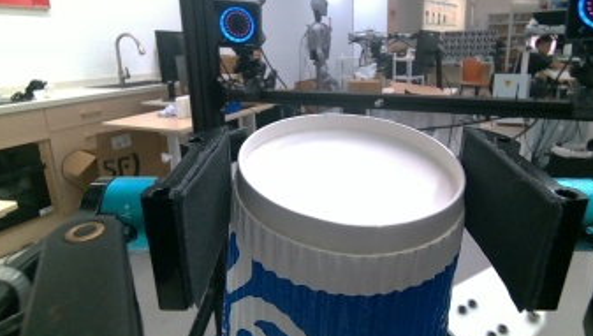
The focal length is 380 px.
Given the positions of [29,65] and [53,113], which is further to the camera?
[29,65]

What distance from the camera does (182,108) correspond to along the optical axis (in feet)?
7.249

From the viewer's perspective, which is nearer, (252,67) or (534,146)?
(252,67)

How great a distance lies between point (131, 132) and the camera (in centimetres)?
239.6

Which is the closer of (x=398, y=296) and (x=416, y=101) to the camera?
(x=398, y=296)

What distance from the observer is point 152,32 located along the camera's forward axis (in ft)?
11.490

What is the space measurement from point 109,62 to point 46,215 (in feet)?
4.573

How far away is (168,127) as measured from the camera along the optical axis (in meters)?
1.998

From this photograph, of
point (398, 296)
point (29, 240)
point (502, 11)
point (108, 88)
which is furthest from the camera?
point (502, 11)

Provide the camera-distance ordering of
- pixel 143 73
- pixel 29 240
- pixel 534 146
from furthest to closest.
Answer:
pixel 143 73 > pixel 534 146 > pixel 29 240

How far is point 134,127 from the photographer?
209.0cm

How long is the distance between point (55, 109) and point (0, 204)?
4.230ft

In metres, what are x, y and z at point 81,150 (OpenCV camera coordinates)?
(-1.382, -0.116, 2.508)

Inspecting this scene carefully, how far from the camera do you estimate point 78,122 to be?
2547mm

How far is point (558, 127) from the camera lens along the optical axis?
2513 millimetres

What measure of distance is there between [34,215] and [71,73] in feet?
3.809

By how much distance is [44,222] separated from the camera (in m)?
2.447

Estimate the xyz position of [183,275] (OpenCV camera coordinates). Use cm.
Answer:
(-2.2, 2.1, 7.5)

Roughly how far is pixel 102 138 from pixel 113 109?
0.532 m

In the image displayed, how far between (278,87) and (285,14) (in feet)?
12.670

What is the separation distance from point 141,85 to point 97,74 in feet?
1.289

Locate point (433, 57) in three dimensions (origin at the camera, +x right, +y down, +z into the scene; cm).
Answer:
(102.5, -82.6, 276.8)

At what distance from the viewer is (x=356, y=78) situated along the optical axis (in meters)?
2.636
